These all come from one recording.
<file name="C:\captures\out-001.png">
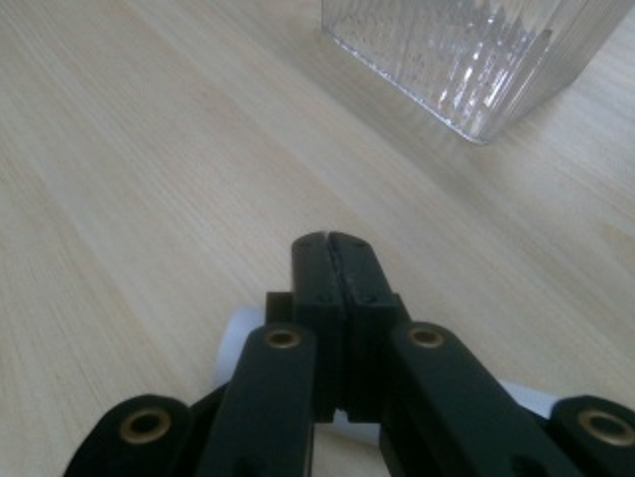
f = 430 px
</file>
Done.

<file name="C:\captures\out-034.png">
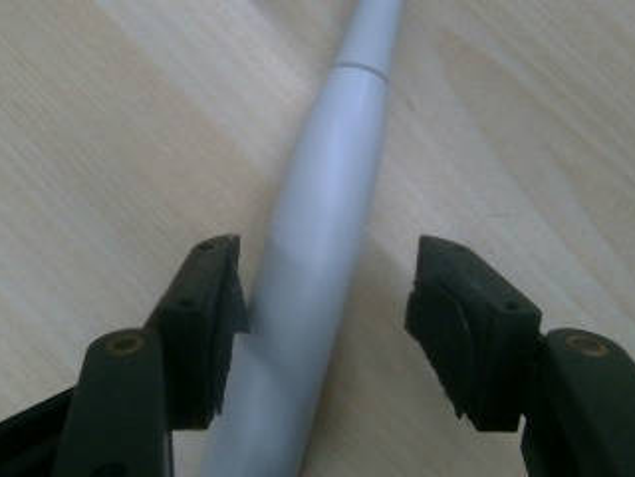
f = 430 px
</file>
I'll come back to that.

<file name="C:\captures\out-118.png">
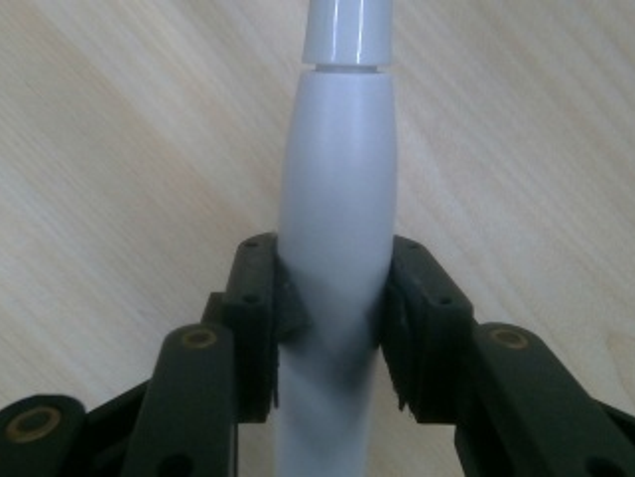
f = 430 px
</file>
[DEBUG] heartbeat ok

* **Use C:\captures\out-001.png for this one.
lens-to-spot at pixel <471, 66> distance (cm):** 15.5
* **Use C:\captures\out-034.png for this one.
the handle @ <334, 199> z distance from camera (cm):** 11.5
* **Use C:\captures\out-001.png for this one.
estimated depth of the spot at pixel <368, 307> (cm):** 7.8
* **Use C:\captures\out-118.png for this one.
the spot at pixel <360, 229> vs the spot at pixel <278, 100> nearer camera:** spot at pixel <360, 229>
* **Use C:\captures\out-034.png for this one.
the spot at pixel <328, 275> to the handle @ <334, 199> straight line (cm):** 2.0
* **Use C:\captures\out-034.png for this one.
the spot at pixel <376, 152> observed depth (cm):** 12.1
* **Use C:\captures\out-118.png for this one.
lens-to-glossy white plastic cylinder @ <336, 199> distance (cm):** 8.2
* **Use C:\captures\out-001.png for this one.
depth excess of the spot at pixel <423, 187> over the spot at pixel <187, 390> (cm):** 4.1
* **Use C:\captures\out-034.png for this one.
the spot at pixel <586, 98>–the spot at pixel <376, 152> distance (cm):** 6.5
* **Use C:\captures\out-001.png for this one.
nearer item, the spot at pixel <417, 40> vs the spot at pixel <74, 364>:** spot at pixel <74, 364>
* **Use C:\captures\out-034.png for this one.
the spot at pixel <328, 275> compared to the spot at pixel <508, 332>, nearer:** spot at pixel <508, 332>
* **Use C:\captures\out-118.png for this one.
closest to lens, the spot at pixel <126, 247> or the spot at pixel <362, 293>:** spot at pixel <362, 293>
